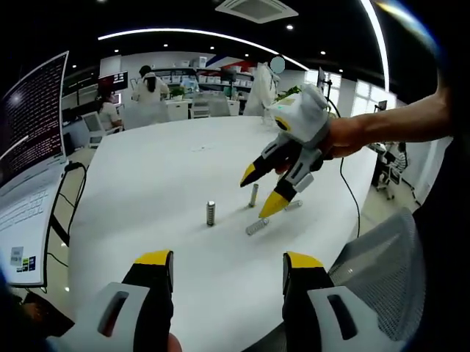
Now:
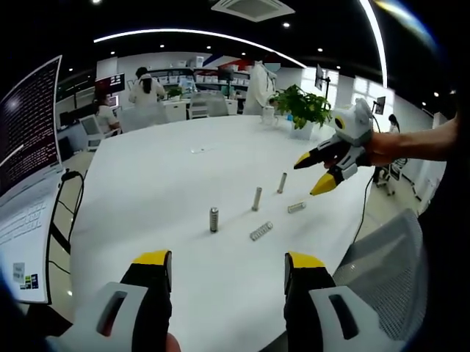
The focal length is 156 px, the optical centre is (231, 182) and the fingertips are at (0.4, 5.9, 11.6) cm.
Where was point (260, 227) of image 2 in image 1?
[256, 222]
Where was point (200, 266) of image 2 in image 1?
[197, 259]
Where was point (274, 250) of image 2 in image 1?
[270, 246]
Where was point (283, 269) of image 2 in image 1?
[282, 269]
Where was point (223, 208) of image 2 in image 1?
[220, 203]
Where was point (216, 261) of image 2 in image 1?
[212, 254]
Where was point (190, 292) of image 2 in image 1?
[187, 284]
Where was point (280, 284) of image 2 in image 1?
[279, 283]
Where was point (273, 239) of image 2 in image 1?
[269, 235]
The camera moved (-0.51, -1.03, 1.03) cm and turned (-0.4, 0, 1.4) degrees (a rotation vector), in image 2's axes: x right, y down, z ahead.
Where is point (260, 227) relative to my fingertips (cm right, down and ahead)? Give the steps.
Same point in image 1: (256, 222)
Lens distortion: small
With the camera's turn undone = (256, 222) rotated by (0.4, 0, -1.4) degrees = (257, 220)
Disparity in y = 220 - 227 = -7 px, too small to triangulate
Depth ~ 30.0 cm
Right of the camera ~ 5.8 cm
Down from the camera ~ 9.0 cm
Offset = (right, down, depth) - fingertips = (5.8, 9.0, 30.0) - (0.4, 5.9, 11.6) = (5.4, 3.1, 18.4) cm
Between the fingers? no
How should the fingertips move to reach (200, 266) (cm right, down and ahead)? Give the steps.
Same point in image 1: (197, 259)
Lens distortion: too large to triangulate
Depth ~ 22.6 cm
Right of the camera ~ -5.0 cm
Down from the camera ~ 13.8 cm
Offset = (right, down, depth) - fingertips = (-5.0, 13.8, 22.6) - (0.4, 5.9, 11.6) = (-5.4, 7.9, 11.0) cm
Between the fingers? no
